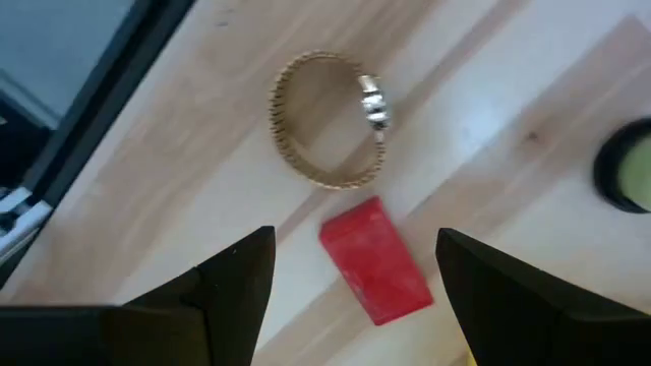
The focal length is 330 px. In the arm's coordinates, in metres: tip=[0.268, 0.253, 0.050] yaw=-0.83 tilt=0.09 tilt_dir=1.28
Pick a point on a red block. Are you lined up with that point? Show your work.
Red block: at (360, 239)
Where the gripper would land: (352, 193)
Gap right in the picture ≈ 0.005 m
Gap up in the picture ≈ -0.025 m
Picture right, in the arm's axes = (cos(yaw), sin(yaw)) = (cos(-0.83), sin(-0.83)) = (0.675, -0.738)
Picture up, in the arm's axes = (-sin(yaw), cos(yaw)) = (0.738, 0.675)
Move = gap right × picture right + gap up × picture up = 0.005 × (0.675, -0.738) + (-0.025) × (0.738, 0.675) = (-0.015, -0.021) m
Target = tip + move = (0.268, 0.253) + (-0.015, -0.021) = (0.253, 0.232) m
Length of the move = √((-0.015)² + (-0.021)²) = 0.026 m
Lined up (within 0.02 m)? 0.026 ≥ 0.02, so no
